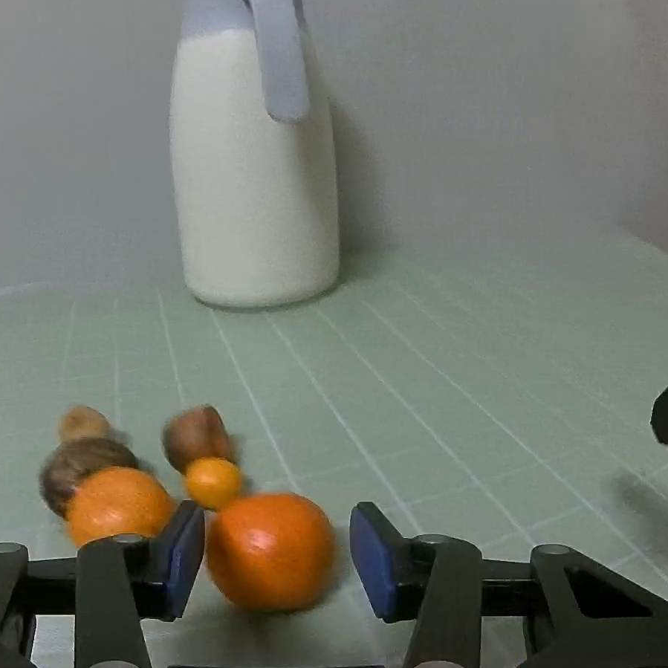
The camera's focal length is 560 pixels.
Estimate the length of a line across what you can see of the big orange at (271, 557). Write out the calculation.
Real size ≈ 3.7 cm
Edge pixels: (271, 493), (271, 611)
Size in pixels = 611 - 493 = 118 px
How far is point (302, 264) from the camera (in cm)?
41.1
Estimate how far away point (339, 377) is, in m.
0.321
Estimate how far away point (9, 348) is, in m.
0.397
